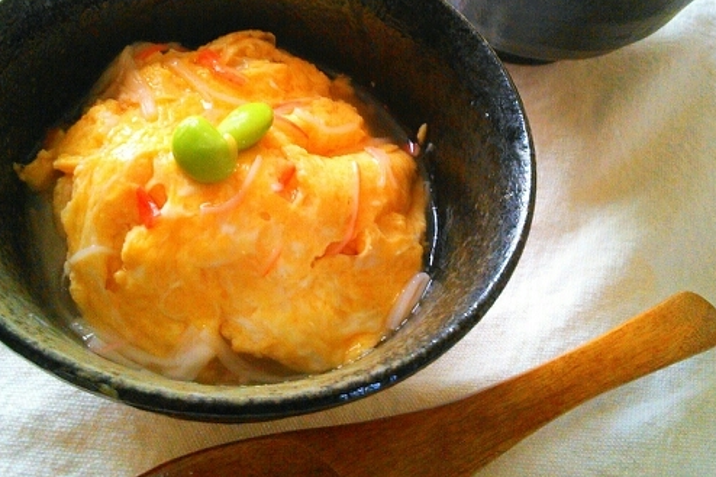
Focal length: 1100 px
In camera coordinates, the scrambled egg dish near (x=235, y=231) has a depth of 23.2 cm.
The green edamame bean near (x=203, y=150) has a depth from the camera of 23.1 cm.
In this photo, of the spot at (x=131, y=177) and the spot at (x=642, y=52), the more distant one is the spot at (x=642, y=52).
